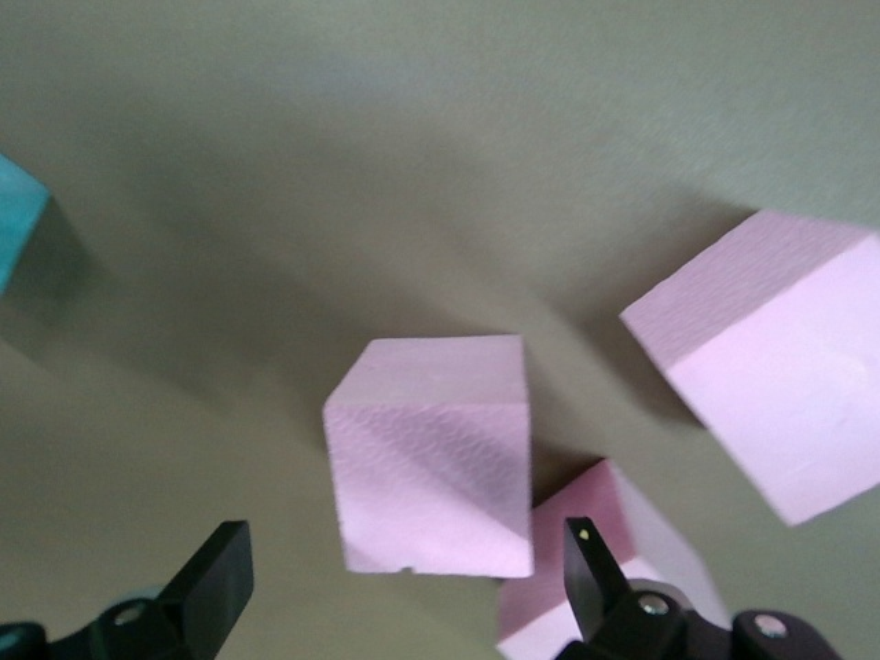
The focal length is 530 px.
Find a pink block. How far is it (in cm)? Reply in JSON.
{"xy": [426, 420], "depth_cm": 15.0}
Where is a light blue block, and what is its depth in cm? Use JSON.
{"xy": [22, 193], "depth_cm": 20.6}
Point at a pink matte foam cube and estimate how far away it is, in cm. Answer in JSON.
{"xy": [536, 619], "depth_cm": 17.0}
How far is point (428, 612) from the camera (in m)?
0.249
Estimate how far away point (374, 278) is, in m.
0.206
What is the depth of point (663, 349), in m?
0.152
